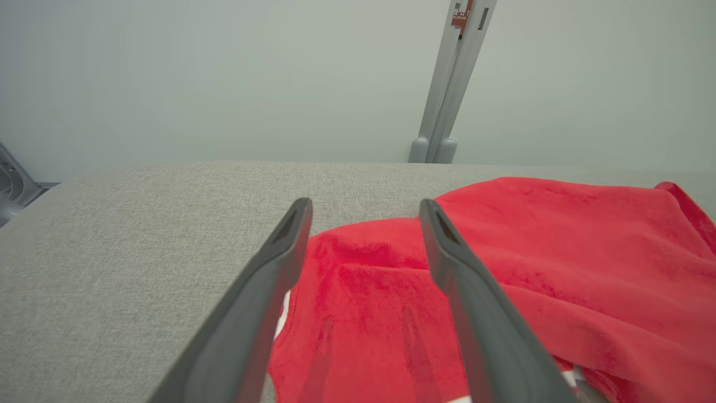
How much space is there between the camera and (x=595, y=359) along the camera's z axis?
135 mm

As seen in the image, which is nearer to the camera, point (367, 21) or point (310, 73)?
point (367, 21)

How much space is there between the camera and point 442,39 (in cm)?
48.6

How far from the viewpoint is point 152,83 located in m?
0.52

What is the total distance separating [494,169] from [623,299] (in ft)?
0.67

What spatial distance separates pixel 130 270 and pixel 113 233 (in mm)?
51

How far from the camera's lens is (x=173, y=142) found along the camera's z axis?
0.61 metres

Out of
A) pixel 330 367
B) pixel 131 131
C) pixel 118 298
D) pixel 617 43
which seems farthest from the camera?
pixel 131 131

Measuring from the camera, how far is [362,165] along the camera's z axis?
33.7cm

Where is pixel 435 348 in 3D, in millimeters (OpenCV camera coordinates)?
(42, 84, 143)

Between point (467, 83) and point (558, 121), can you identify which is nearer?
point (467, 83)

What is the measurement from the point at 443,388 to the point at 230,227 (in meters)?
0.20

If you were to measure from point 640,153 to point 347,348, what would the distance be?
0.94 metres

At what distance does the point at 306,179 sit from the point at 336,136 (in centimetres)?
33.5

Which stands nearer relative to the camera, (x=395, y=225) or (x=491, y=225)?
(x=395, y=225)

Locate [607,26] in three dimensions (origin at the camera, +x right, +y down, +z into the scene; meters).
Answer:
(0.460, -0.303, 0.473)

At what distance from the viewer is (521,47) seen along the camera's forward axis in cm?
49.8

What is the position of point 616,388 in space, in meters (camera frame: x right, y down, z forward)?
(0.141, 0.107, 0.138)

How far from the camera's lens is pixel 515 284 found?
18.3 centimetres

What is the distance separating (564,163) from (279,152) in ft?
2.36

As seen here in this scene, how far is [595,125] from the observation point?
2.027 feet

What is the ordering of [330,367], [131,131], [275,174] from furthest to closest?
[131,131]
[275,174]
[330,367]

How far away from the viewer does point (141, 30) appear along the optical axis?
1.486 feet
